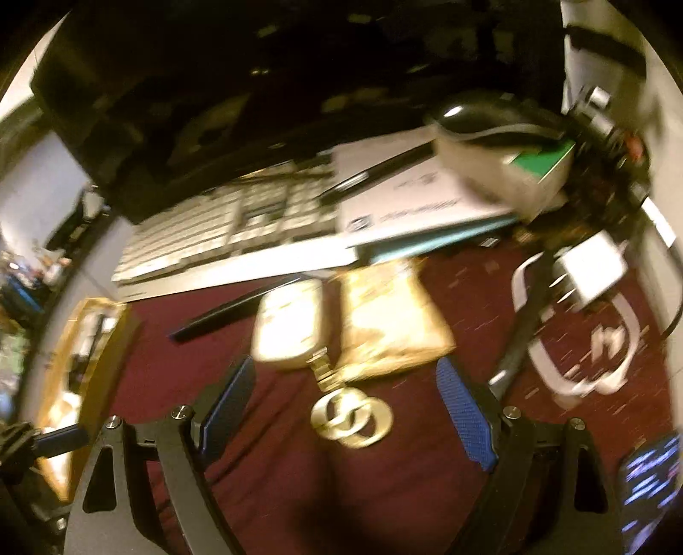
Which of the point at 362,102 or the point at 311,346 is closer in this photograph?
the point at 311,346

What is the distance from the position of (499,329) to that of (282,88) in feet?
0.96

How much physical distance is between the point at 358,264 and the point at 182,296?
195 mm

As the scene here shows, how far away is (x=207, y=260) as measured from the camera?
25.9 cm

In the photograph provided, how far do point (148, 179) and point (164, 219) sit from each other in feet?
0.23

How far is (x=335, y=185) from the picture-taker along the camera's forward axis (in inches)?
8.60

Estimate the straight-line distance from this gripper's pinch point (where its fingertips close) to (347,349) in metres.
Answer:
0.02

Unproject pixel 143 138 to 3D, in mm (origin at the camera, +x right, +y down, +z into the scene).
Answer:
(-269, -202, 232)

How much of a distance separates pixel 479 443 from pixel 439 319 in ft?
0.28

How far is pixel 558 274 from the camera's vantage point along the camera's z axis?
0.442 ft

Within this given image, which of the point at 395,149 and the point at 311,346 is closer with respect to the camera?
the point at 311,346

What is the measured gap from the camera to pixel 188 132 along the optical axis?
9.59 inches

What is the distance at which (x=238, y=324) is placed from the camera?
202 mm

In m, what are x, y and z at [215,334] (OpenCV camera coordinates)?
(-0.108, 0.039, 0.203)

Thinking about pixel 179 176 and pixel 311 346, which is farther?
pixel 179 176

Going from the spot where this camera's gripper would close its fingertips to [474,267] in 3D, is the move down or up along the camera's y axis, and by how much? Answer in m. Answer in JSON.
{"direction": "up", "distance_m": 0.052}

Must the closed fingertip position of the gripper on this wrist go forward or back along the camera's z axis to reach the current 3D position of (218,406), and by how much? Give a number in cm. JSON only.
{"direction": "back", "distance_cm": 5.6}

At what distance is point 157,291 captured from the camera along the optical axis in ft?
0.89

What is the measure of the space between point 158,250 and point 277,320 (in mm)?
249

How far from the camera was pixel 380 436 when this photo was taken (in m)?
0.12

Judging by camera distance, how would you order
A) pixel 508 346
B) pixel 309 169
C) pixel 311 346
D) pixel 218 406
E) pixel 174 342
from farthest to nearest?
pixel 309 169 → pixel 174 342 → pixel 311 346 → pixel 508 346 → pixel 218 406

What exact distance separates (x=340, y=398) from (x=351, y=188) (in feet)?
0.54

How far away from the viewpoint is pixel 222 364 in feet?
0.60

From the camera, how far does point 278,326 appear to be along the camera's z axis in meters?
0.17

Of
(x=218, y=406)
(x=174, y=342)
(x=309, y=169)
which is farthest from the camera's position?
(x=309, y=169)

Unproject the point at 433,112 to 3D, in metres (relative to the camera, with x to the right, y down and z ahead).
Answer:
(0.062, -0.122, 0.143)

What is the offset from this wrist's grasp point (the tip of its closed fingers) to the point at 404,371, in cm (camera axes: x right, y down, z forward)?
(3.4, 1.1, 1.2)
